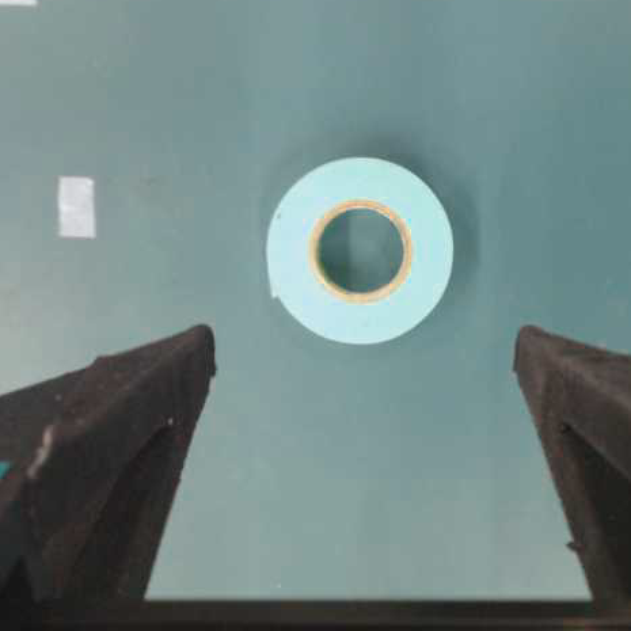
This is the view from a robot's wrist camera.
Question: How far should the jaws open to grab the tape at (348, 183)? Tell me briefly.
Answer: 5.3 centimetres wide.

Question: What depth does the camera see the tape at (348, 183) at? Answer in a sentence.
Answer: That's 25.1 centimetres.

